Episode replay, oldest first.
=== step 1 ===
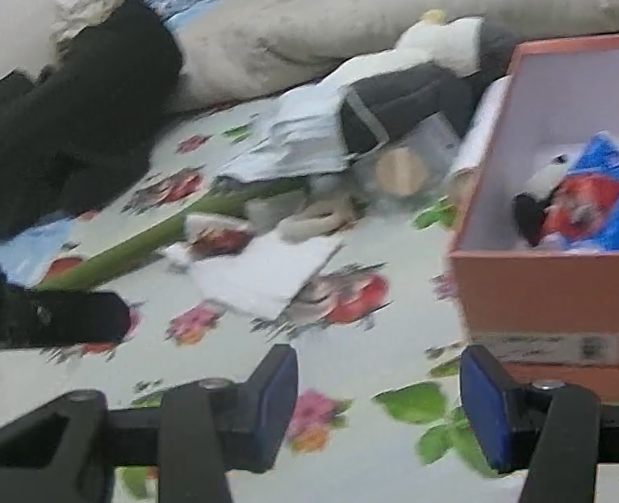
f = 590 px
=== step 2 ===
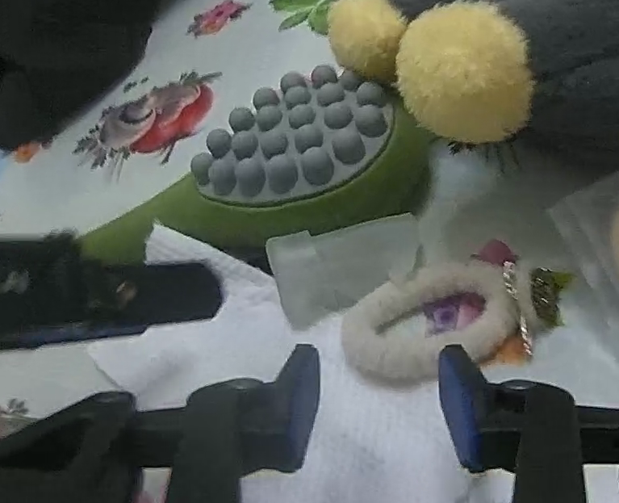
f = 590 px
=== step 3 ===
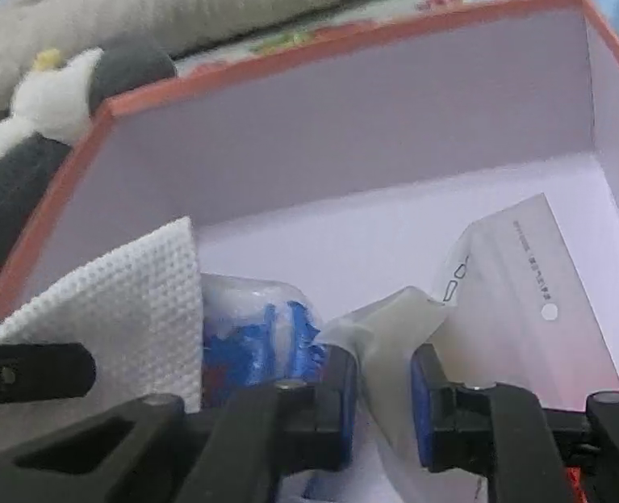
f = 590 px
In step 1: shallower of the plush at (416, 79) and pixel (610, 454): Pixel (610, 454).
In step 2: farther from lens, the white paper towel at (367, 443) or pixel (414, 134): Pixel (414, 134).
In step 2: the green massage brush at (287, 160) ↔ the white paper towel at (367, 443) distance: 0.12 m.
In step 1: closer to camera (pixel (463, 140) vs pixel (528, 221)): Pixel (528, 221).
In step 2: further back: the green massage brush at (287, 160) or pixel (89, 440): The green massage brush at (287, 160).
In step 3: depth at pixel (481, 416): 0.09 m.
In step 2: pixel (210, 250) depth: 0.28 m.
